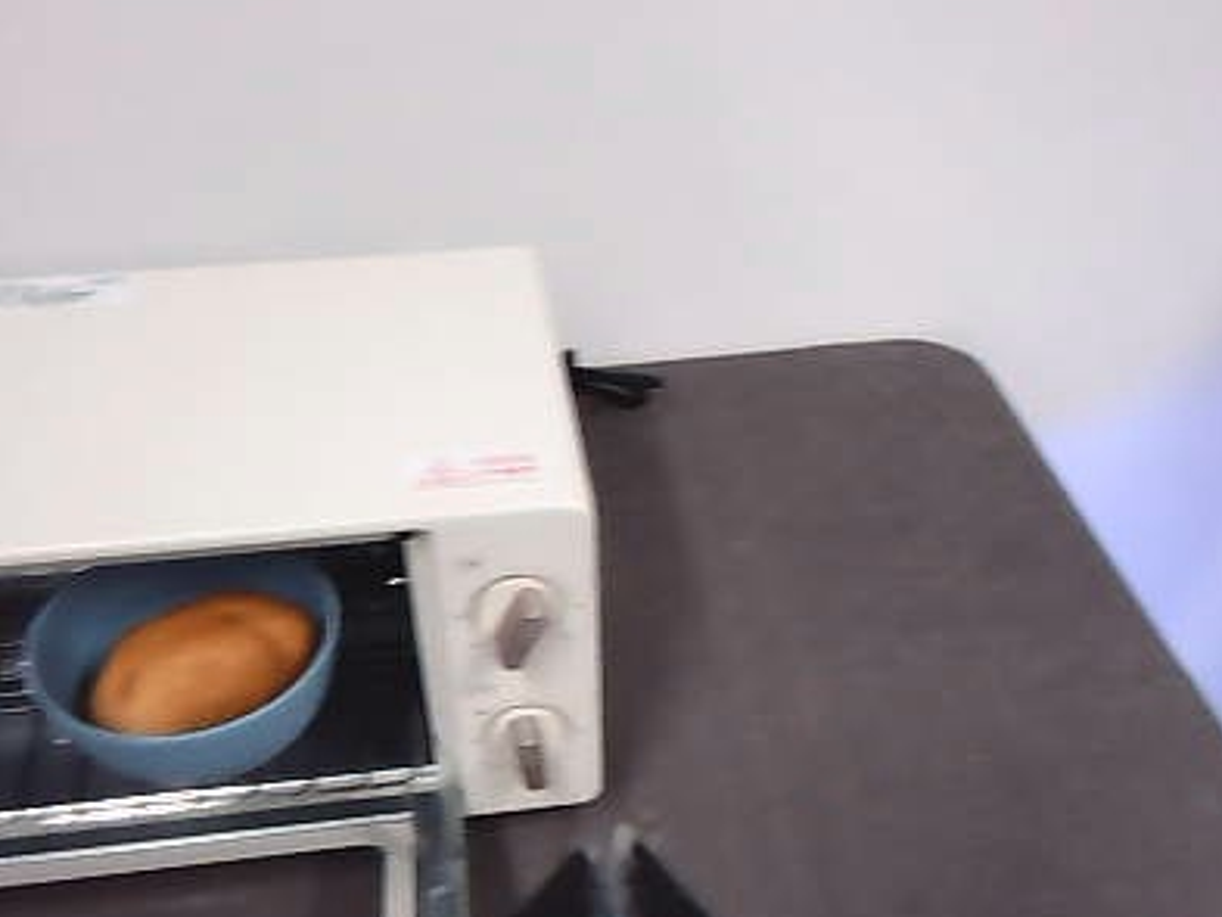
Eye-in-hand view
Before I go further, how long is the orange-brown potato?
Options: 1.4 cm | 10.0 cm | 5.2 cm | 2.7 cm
10.0 cm
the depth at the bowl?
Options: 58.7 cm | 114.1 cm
58.7 cm
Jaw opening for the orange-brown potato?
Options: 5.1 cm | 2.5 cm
5.1 cm
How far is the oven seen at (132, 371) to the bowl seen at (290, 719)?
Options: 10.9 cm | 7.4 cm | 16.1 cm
16.1 cm
